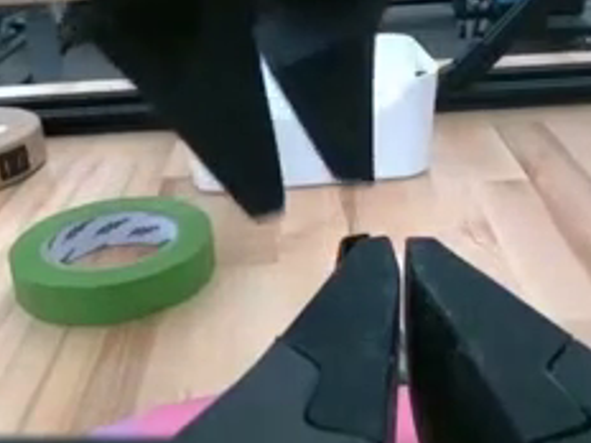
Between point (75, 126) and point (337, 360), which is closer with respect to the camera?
point (337, 360)

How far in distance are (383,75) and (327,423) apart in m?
0.642

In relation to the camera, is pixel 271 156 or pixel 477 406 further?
pixel 271 156

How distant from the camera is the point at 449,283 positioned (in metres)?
0.090

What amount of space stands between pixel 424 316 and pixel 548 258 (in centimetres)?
43.2

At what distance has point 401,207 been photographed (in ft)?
1.893

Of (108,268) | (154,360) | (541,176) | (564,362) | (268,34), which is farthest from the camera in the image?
(541,176)

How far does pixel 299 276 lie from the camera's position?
501 millimetres

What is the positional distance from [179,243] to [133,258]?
29 mm

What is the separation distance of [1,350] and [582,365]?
0.424 m

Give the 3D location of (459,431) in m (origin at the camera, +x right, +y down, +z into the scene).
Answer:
(0.016, 0.020, 0.081)

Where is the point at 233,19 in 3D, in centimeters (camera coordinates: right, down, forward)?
(-1.7, -5.5, 22.1)

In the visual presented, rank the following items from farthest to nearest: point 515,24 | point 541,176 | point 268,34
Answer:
1. point 515,24
2. point 541,176
3. point 268,34

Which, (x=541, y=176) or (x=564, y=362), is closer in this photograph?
(x=564, y=362)

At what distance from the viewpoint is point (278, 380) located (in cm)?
6.9

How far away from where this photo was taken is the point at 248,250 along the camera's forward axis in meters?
0.536

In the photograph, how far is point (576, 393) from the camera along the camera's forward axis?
0.217 ft

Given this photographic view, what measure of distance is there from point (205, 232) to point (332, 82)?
0.786ft

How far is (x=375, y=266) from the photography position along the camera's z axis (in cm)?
9.6

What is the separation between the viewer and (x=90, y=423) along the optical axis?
1.286 ft

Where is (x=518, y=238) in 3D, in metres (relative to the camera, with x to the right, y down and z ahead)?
(0.143, 0.010, 0.526)

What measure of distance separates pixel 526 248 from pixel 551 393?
46.2 cm

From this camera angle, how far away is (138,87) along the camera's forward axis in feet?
0.777
